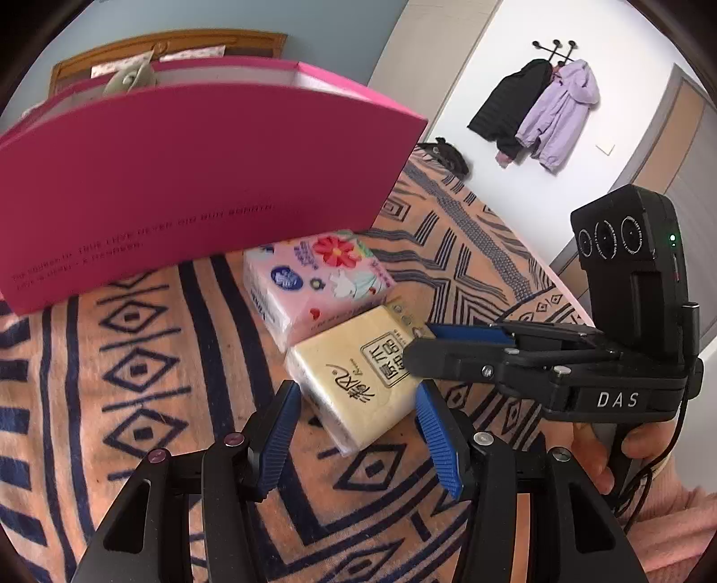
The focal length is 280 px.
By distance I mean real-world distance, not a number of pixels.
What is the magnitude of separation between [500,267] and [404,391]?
240 mm

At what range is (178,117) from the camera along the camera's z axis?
0.073 meters

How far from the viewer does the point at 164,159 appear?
8.5 cm

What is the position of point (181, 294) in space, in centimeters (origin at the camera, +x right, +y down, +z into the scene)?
(-10.0, -1.2, 13.1)

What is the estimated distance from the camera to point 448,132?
4.729 ft

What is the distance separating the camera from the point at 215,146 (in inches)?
3.82

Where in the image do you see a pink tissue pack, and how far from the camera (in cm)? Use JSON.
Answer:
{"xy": [320, 278], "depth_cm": 13.8}

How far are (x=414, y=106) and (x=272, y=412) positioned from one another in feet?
7.110

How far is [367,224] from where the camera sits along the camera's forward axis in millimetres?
220

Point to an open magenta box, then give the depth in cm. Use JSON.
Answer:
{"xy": [196, 180], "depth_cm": 10.6}

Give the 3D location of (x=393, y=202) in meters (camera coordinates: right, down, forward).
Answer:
(0.035, -0.123, 0.277)

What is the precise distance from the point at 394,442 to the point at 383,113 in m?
0.183

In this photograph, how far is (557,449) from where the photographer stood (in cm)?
6.3

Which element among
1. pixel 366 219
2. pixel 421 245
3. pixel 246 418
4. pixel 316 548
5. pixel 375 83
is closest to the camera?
pixel 316 548

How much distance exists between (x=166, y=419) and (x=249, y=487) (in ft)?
0.210

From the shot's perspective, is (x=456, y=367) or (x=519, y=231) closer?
(x=456, y=367)

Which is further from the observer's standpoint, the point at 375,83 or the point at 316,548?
the point at 375,83

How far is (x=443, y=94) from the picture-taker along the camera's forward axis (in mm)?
1334

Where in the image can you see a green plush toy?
[129,79]

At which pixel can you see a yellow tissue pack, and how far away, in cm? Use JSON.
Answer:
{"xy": [359, 381], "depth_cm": 11.5}

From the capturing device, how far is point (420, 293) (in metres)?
0.203
